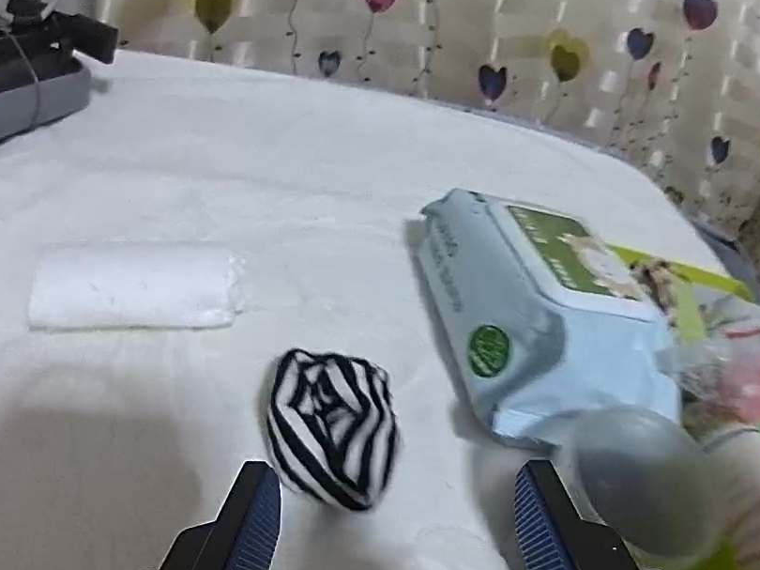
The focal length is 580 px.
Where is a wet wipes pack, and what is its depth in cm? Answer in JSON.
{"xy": [548, 324], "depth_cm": 22.8}
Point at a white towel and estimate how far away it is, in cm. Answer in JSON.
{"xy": [90, 285], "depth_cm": 22.9}
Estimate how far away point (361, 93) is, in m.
0.508
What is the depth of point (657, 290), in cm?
32.1
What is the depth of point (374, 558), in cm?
19.9
